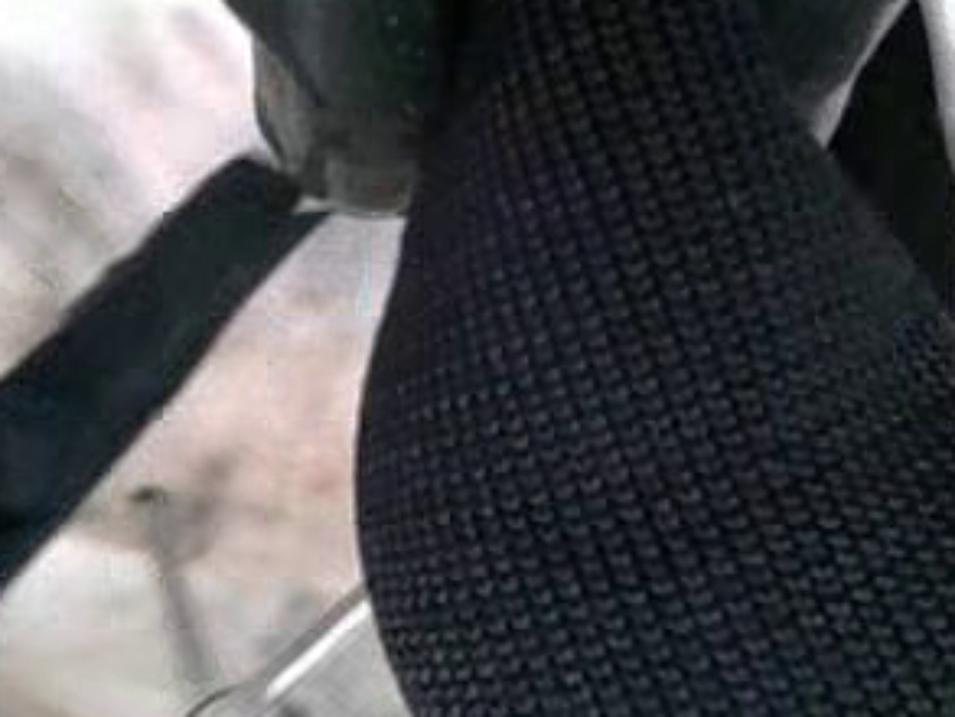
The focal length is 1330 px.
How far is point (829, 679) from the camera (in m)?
0.06
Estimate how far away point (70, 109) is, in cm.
115.8
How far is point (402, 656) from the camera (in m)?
0.06
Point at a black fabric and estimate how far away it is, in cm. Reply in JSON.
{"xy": [712, 637], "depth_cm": 5.6}
